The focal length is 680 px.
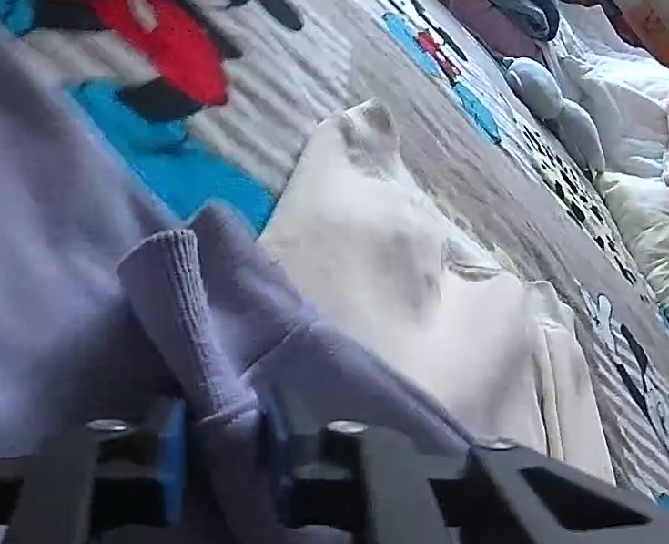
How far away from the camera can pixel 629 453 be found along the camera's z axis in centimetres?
46.6

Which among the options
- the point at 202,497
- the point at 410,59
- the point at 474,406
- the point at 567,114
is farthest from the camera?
the point at 567,114

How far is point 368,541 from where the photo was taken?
7.3cm

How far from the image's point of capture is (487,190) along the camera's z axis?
0.535 m

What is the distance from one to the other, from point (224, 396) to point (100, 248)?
6.0 centimetres

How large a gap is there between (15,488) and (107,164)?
4.99 inches

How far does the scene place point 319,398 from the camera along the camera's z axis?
0.614 ft

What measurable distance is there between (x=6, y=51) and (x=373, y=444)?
0.518 ft

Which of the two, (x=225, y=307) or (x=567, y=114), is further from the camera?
(x=567, y=114)

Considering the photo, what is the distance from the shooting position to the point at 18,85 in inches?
6.99

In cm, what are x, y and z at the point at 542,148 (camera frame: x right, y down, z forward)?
(30.1, -17.1, 93.8)

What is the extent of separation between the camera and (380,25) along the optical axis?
636 millimetres

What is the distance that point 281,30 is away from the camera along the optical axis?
0.405m

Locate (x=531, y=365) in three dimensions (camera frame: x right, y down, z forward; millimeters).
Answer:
(104, 49, 346)

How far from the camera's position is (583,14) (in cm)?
155.0

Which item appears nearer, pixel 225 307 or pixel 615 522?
pixel 615 522

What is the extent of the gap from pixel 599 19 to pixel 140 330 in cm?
168.6

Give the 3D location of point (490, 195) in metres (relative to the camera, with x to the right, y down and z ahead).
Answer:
(0.125, -0.059, 0.533)

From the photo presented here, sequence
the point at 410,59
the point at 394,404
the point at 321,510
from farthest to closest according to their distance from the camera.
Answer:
1. the point at 410,59
2. the point at 394,404
3. the point at 321,510

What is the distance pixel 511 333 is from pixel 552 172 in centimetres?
59.6

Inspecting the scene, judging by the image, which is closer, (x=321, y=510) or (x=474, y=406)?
(x=321, y=510)

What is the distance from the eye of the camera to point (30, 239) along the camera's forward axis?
16.0 cm

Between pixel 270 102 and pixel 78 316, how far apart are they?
7.68 inches
